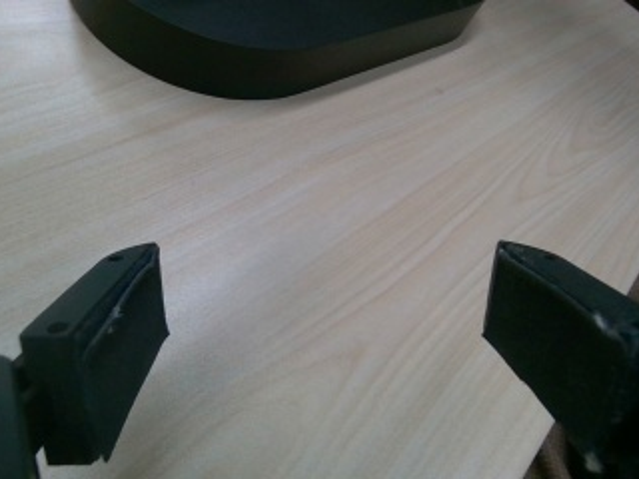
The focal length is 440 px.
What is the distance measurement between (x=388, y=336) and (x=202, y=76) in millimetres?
136

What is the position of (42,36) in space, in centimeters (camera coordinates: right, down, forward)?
(-12.0, -8.8, 17.7)

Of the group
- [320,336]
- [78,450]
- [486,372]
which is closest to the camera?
[78,450]

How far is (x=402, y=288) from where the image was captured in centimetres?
18.4

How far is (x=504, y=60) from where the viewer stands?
326 mm

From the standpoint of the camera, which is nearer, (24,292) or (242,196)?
(24,292)

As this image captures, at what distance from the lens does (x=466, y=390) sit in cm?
17.1

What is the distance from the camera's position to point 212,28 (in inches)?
7.02

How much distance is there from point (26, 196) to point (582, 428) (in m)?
0.165

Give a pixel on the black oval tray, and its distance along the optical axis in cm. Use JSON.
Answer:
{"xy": [280, 60], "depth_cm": 19.1}

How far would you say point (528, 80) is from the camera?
1.059ft

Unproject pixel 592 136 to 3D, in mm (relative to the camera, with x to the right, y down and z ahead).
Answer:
(188, -71, 315)

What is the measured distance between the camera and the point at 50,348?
61 mm

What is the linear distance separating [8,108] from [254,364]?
0.133 m

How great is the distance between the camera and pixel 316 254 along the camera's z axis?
0.176 meters

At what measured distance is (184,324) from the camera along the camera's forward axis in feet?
0.463

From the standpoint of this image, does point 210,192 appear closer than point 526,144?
Yes

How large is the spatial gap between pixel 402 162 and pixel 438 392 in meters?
0.112
